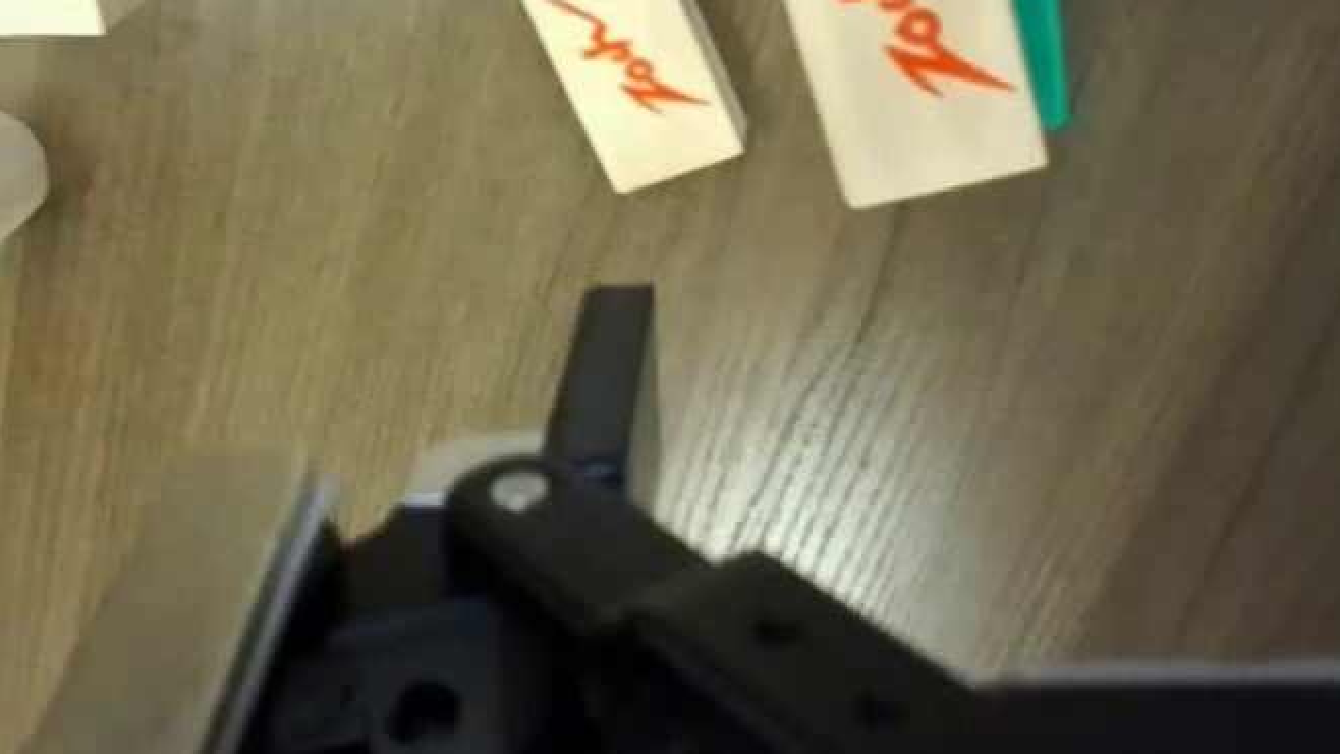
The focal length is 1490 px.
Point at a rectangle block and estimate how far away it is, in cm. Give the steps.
Location: (622, 31)
Endpoints: (553, 66), (697, 4)
Size in the image = sqrt((697 - 553)^2 + (66 - 4)^2) = 157 px
Actual size ≈ 3.2 cm
Distance from the camera = focal length * actual size / size in the image = 1490 * 3.2 / 157 = 30.4 cm
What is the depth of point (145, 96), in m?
0.323
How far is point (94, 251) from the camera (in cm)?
34.1
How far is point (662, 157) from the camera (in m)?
0.305
